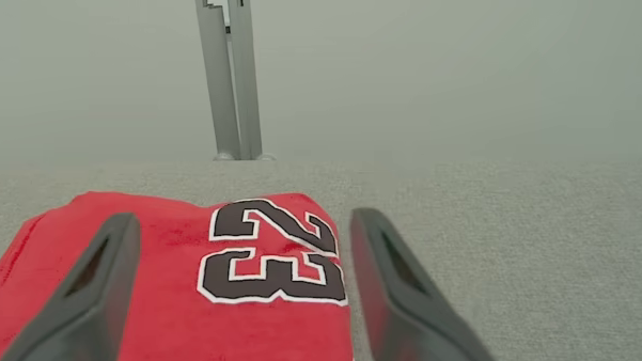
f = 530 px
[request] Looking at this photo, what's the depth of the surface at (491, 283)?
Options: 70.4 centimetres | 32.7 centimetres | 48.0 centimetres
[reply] 32.7 centimetres
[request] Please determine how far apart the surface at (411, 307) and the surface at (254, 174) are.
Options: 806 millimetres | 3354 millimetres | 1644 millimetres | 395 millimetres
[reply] 395 millimetres
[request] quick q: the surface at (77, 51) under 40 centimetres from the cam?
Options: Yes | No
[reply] No
